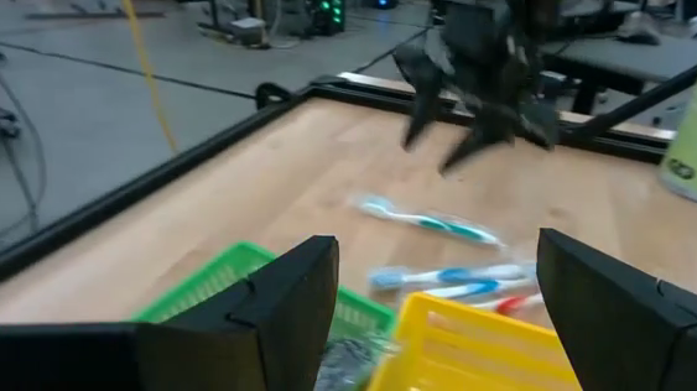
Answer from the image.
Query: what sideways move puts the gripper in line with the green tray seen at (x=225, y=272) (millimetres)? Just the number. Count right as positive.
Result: -148
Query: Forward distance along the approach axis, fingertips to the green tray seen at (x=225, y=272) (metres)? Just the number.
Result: 0.172
